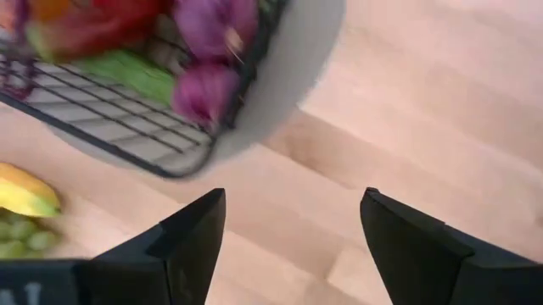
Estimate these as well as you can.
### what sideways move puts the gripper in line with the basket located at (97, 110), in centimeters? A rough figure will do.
Estimate: 20 centimeters left.

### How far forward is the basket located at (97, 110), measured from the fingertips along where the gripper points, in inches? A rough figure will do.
About 7 inches.

